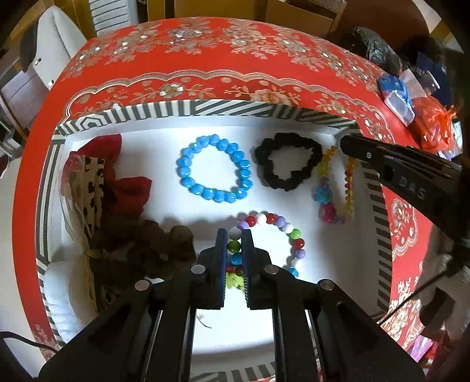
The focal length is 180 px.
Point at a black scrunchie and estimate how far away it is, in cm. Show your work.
Location: (281, 140)
Edges: (279, 132), (302, 182)
Apparent span = √((302 − 279)² + (182 − 132)²) = 55 px
Actual span ≈ 5.1 cm
Distance from the camera = focal length × actual span / apparent span = 180 × 5.1 / 55 = 16.7 cm
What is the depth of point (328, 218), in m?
0.160
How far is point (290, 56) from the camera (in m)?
0.242
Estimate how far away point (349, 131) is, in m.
0.174
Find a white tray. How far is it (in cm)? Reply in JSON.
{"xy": [351, 254], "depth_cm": 15.6}
